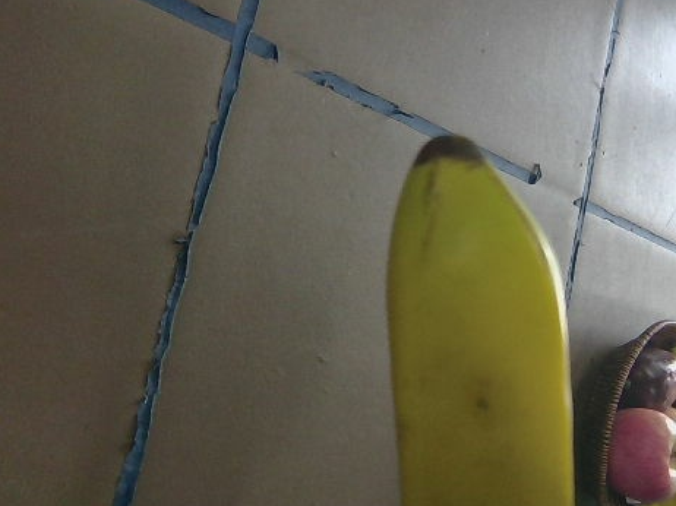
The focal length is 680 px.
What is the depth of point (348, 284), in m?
0.433
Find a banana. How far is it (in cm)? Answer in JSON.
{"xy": [479, 337], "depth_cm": 11.0}
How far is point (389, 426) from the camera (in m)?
0.469
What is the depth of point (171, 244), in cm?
34.1
